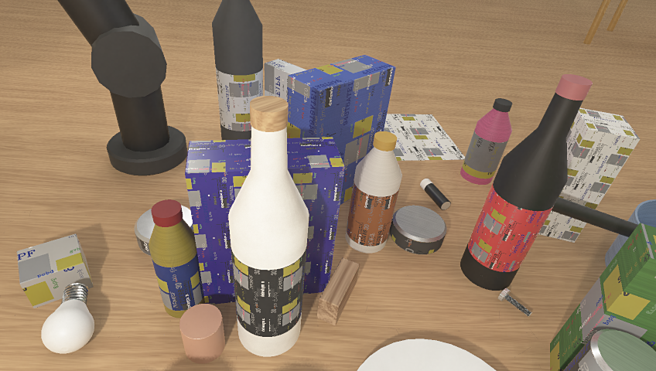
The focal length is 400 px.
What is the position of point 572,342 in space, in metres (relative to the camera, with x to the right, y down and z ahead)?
(0.271, 0.175, 0.444)

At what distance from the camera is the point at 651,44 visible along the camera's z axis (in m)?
1.801

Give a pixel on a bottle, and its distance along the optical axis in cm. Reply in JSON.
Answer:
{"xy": [175, 259], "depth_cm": 43.2}

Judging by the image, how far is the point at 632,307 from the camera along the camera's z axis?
0.376 meters

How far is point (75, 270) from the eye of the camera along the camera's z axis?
1.605 feet

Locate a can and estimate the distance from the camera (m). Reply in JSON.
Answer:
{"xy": [418, 229], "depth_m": 0.609}

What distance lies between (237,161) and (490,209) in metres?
0.329

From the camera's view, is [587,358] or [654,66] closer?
[587,358]

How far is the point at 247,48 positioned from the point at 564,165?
52.5 centimetres

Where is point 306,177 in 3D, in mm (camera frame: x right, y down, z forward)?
(-22, -9, 420)

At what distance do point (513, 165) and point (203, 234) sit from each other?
0.369 meters

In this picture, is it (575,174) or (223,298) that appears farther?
(575,174)

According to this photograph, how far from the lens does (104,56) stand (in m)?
0.586

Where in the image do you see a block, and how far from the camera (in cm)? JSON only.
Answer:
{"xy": [337, 291], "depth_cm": 49.6}

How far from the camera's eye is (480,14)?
199.2cm

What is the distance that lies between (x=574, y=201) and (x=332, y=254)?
1.335ft

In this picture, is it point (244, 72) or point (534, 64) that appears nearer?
point (244, 72)

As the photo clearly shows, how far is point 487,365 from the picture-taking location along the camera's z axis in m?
0.452

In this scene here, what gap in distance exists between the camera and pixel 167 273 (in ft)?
1.455

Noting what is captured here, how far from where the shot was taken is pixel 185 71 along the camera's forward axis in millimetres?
1105
